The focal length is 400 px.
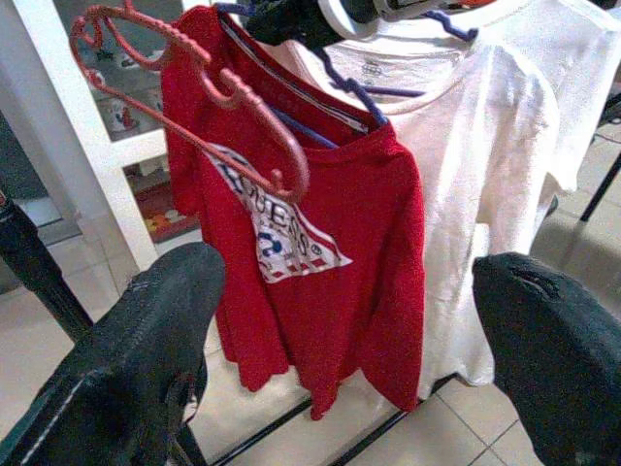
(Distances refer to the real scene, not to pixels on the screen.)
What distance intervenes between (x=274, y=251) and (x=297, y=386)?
0.476 metres

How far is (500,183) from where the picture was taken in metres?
0.445

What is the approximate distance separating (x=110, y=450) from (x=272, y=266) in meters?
0.505

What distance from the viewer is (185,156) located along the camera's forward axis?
0.540m

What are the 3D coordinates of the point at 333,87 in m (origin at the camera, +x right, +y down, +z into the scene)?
(0.018, -0.135, 0.367)

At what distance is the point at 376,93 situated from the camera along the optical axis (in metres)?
0.397

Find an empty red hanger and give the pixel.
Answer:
[195,97]

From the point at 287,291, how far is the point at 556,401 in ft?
1.723

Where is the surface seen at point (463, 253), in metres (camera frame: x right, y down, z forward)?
(0.183, 0.026, 0.484)

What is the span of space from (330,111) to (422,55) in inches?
4.99

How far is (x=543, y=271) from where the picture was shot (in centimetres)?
8.2

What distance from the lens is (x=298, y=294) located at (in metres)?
0.563

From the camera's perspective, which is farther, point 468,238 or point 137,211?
point 137,211

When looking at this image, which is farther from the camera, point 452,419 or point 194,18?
point 452,419

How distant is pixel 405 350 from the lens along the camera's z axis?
0.403 m

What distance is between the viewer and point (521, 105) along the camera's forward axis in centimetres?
37.3

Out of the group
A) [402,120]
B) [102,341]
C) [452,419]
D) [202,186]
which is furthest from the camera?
[452,419]

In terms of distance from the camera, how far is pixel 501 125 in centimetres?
39.7
